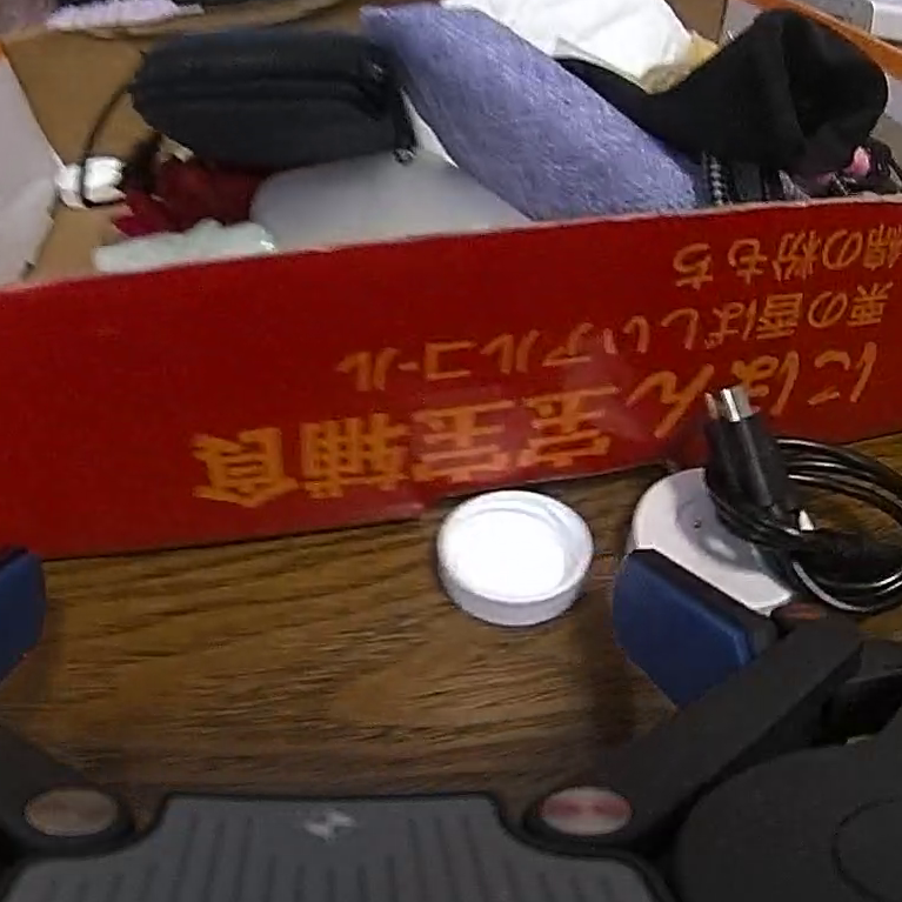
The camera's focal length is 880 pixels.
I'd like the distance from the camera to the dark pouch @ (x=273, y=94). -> 209 mm.
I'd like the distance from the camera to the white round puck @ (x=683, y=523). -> 168 mm.
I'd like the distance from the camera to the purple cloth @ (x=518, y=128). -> 206 mm.
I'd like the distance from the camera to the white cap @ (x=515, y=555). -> 167 mm.
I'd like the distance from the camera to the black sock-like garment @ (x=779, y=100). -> 164 mm.
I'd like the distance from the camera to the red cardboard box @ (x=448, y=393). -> 166 mm.
